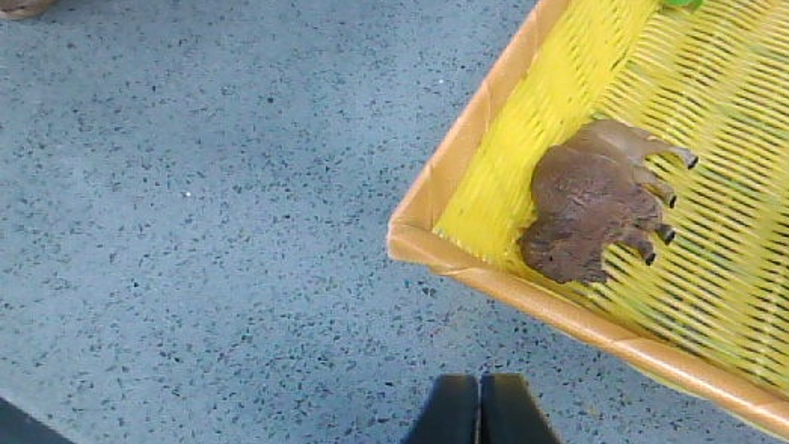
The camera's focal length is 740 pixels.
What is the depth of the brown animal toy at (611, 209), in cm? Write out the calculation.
Physical span ≈ 5.9 cm
Edges: (531, 184), (672, 228)
Span in pixels = √((672 − 531)² + (228 − 184)²) = 148 px
Distance = focal length × physical span / span in pixels = 740 × 5.9 / 148 = 29.5 cm
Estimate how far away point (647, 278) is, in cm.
31.1
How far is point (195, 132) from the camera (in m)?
0.35
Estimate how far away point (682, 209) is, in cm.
33.1
